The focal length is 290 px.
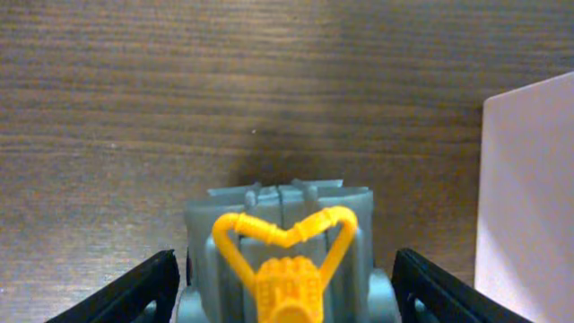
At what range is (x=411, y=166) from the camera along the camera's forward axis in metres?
0.13

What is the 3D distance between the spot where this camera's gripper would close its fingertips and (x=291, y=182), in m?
0.04

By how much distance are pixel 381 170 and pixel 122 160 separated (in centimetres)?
11.3

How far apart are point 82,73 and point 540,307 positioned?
0.635ft

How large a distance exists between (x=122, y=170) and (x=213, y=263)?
87 millimetres

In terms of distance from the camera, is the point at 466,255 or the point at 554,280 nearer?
the point at 554,280

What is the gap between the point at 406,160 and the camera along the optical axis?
131 mm

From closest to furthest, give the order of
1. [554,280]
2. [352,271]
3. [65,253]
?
[352,271]
[554,280]
[65,253]

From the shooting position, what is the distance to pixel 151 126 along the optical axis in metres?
0.12

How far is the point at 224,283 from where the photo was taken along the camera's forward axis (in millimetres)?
61

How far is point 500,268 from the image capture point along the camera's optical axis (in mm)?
111

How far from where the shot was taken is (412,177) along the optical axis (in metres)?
0.13

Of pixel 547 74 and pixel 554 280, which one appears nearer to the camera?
pixel 554 280

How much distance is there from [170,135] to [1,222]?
7.9cm

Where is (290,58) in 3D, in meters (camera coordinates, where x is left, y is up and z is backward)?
(-0.001, 0.046, -0.129)

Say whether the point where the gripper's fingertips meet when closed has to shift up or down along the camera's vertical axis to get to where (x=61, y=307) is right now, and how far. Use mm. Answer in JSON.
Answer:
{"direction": "down", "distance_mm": 28}

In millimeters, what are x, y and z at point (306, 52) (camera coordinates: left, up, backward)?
(-8, 49, -130)

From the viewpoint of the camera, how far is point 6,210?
12.1 centimetres

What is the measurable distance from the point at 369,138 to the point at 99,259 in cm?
12.8

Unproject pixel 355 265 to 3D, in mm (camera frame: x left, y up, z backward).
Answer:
(-14, -21, -61)

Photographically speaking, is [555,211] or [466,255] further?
[466,255]

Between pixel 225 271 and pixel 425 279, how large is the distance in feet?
0.17

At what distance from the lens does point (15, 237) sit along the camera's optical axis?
121mm

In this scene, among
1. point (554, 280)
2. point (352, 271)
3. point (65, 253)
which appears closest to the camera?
point (352, 271)

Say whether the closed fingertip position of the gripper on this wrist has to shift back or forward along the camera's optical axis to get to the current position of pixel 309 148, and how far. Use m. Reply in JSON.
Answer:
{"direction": "forward", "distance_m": 0.034}

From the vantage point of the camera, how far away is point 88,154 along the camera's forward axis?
0.406 feet

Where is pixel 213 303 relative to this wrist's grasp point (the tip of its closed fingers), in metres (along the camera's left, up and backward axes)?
(0.015, 0.004, 0.034)
